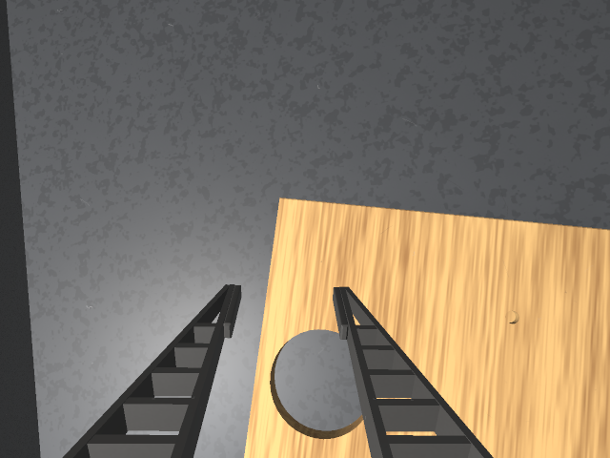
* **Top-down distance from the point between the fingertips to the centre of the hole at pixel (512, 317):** 90 millimetres
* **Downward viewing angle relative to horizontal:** 78 deg
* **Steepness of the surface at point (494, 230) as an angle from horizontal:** 0 deg
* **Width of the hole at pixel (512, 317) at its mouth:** 6 millimetres
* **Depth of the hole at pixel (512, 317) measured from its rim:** 4 millimetres
